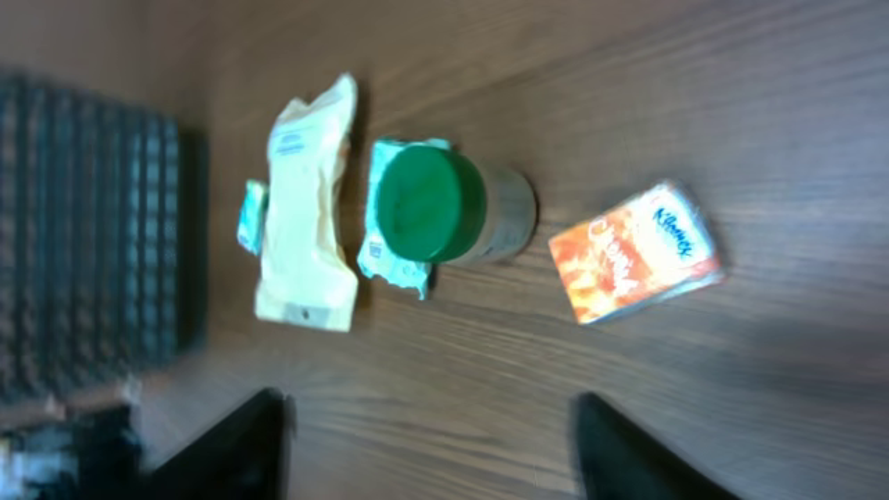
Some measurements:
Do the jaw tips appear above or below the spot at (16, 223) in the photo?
Below
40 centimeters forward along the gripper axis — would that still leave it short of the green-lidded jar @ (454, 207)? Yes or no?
No
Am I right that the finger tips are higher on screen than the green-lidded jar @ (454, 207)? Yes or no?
No
